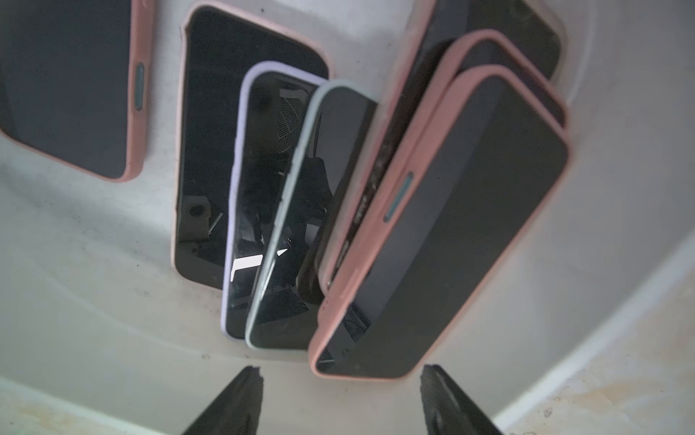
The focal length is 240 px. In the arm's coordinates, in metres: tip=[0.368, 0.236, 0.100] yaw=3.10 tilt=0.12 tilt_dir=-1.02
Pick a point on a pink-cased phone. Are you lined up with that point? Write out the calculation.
Pink-cased phone: pixel (413, 156)
Where the gripper would land: (348, 312)
Error right in the image: about 0.025 m
Error up in the image: about 0.072 m
Image right, in the arm's axes = (cos(yaw), sin(yaw)) = (cos(3.10), sin(3.10)) = (-0.999, 0.042)
Image up, in the arm's axes = (-sin(yaw), cos(yaw)) = (-0.042, -0.999)
Move = error right * image right + error up * image up = 0.025 * (-0.999, 0.042) + 0.072 * (-0.042, -0.999) = (-0.028, -0.071) m
Target = tip + move = (0.368, 0.236) + (-0.028, -0.071) = (0.340, 0.165) m
Distance to move = sqrt((-0.028)^2 + (-0.071)^2) = 0.076 m
Lined up (within 0.02 m)? 0.076 >= 0.02, so no
